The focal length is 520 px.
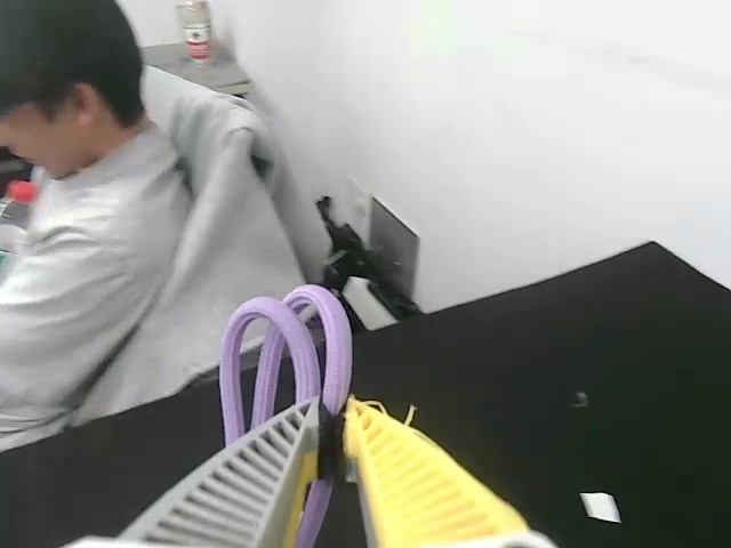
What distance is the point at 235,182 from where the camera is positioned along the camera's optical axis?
2.049 ft

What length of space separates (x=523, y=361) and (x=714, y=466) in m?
0.185

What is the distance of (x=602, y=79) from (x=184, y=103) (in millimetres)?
592

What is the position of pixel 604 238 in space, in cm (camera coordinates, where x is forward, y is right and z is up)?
(82.7, 39.9, 5.1)

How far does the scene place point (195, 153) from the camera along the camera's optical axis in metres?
0.685

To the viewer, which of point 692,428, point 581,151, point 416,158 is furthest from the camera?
point 416,158

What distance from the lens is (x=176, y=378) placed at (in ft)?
2.083

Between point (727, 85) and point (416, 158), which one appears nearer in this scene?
point (727, 85)

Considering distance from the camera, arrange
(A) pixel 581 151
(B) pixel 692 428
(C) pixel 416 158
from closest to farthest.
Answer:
(B) pixel 692 428
(A) pixel 581 151
(C) pixel 416 158

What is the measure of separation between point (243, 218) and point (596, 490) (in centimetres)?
47.2

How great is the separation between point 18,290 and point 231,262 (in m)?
0.242

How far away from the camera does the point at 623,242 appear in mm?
799

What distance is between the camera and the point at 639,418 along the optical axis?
0.498 meters

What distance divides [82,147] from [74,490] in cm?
40.0

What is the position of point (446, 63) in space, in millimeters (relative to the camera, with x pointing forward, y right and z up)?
(988, 176, 393)

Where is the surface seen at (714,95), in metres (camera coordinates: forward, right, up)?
(0.618, 0.431, 0.209)

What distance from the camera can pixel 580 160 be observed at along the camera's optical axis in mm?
824

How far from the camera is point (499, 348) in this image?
56.1 centimetres

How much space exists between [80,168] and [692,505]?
0.740 metres

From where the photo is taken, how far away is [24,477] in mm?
453

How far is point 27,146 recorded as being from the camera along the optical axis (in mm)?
615

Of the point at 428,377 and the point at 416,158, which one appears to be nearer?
the point at 428,377

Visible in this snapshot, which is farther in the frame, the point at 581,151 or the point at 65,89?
the point at 581,151
